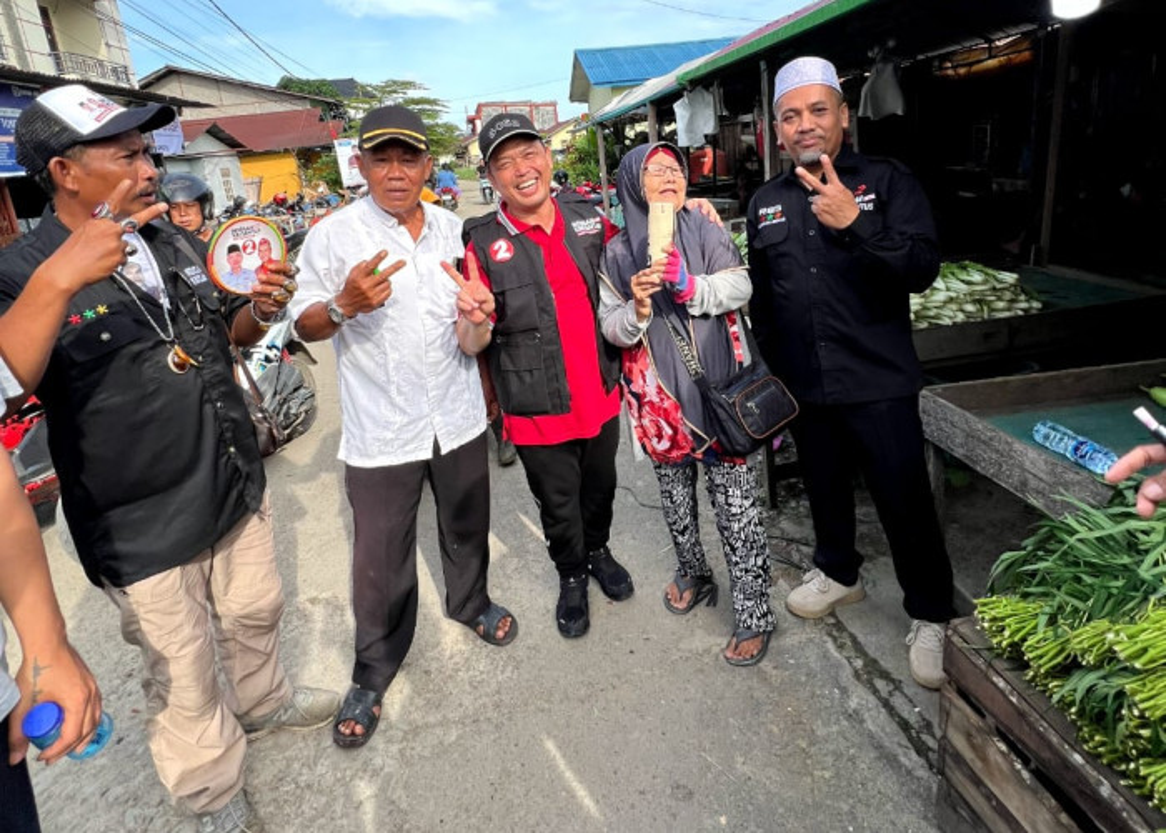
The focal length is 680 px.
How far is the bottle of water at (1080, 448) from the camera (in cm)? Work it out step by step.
Edge pixels: (1033, 427), (1111, 466)
Physical span ≈ 27.2 cm
Span in pixels = √((1111 - 1033)² + (466 - 427)²) = 87 px
Depth = focal length · physical span / span in pixels = 680 · 27.2 / 87 = 212.6 cm
